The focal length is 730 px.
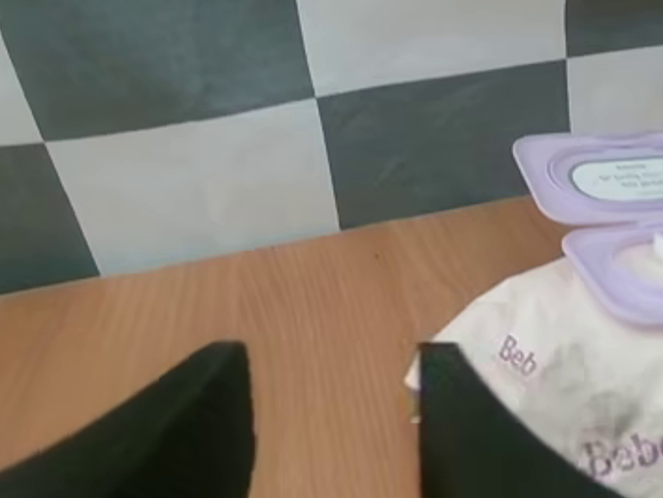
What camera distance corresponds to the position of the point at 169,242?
461 millimetres

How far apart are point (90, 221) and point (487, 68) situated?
25.4 cm

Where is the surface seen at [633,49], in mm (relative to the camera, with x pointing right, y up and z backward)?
(184, 121, -417)

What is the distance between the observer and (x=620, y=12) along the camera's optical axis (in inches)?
15.82

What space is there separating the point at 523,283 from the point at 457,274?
0.12 metres

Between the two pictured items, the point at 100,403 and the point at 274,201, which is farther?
the point at 274,201

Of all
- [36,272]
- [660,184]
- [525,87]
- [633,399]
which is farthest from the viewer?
[36,272]

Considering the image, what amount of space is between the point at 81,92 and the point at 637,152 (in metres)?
0.29

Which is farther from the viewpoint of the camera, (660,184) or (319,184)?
(319,184)

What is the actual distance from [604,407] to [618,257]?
61 mm

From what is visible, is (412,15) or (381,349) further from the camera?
(412,15)

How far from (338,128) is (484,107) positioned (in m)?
0.09

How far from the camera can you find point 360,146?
0.44 m

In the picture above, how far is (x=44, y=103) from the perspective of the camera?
410mm

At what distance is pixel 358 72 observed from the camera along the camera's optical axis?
420 mm

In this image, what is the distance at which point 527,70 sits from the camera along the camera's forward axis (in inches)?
16.69

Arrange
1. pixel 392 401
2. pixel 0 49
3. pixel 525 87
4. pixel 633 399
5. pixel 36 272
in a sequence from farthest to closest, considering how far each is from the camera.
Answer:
1. pixel 36 272
2. pixel 525 87
3. pixel 0 49
4. pixel 392 401
5. pixel 633 399

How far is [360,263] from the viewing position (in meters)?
0.43

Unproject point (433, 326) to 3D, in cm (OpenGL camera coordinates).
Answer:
(5.2, -3.8, -36.6)

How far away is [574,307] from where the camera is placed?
0.24m

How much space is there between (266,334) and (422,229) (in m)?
0.12

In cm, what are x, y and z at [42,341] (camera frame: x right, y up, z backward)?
(-15.5, -4.9, -41.8)

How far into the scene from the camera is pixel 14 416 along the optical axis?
0.37 meters
